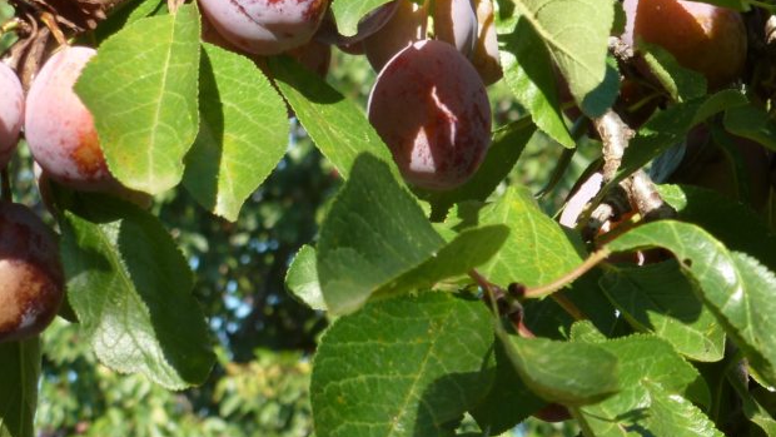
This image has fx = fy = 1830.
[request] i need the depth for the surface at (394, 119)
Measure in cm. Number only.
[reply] 55.8
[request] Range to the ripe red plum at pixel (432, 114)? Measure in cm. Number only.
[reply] 55.0
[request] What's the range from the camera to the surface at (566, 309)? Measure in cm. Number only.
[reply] 55.0
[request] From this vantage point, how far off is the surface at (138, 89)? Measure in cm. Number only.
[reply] 49.2
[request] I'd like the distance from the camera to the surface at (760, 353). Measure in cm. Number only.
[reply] 45.9
